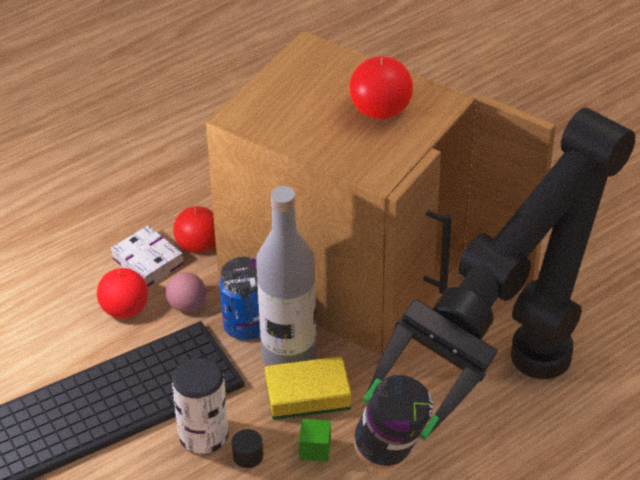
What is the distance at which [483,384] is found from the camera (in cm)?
214.5

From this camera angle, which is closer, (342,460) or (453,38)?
(342,460)

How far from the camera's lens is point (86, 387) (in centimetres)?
212.8

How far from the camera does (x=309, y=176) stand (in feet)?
6.671

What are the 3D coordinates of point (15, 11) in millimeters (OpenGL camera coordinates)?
(-532, 399, -2765)

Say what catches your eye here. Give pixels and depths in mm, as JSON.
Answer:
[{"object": "bottle", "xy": [286, 287], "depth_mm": 2042}, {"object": "ball", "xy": [185, 292], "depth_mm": 2208}]

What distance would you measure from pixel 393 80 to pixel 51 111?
0.753m

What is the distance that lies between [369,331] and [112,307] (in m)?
0.360

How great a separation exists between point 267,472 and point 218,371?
5.96 inches

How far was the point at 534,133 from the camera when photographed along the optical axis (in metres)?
2.089

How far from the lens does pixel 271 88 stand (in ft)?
7.009

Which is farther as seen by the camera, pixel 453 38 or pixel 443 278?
pixel 453 38

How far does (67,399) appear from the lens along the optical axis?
2114 millimetres

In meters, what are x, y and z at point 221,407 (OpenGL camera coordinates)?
(-0.126, -0.214, -2.021)

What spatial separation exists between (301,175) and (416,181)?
0.151 meters

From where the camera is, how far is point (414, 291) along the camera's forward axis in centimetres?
215.7

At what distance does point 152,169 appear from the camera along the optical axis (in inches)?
97.07
